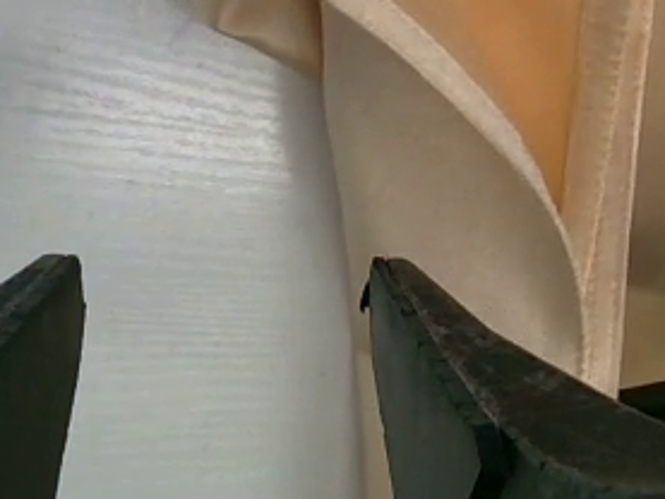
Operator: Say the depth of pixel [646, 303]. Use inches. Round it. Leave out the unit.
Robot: 12
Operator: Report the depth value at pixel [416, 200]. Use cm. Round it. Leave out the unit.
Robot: 20
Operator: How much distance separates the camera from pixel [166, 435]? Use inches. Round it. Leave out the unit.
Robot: 10
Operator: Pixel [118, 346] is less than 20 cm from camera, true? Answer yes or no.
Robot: no
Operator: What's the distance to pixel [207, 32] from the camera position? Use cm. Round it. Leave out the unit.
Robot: 21
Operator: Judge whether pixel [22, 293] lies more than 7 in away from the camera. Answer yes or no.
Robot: no
